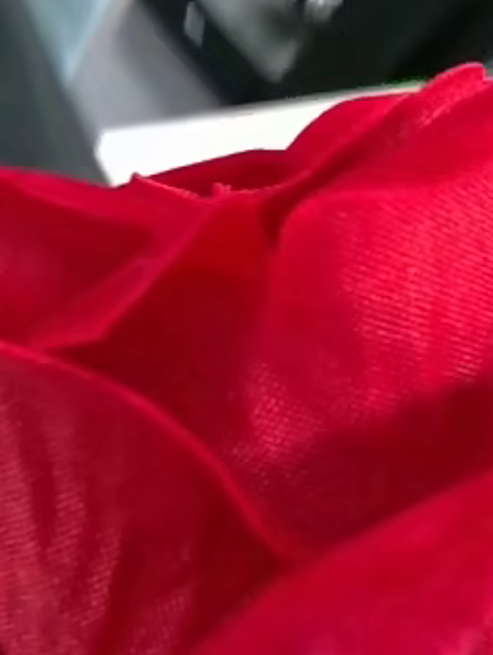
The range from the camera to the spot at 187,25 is 7.5 feet.
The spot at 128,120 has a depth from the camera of 6.6 feet.
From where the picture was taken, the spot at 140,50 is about 7.3 feet away.
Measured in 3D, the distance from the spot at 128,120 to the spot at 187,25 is 1.5 feet.
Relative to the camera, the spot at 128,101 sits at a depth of 6.7 feet.
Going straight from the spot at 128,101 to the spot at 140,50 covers 0.9 feet.
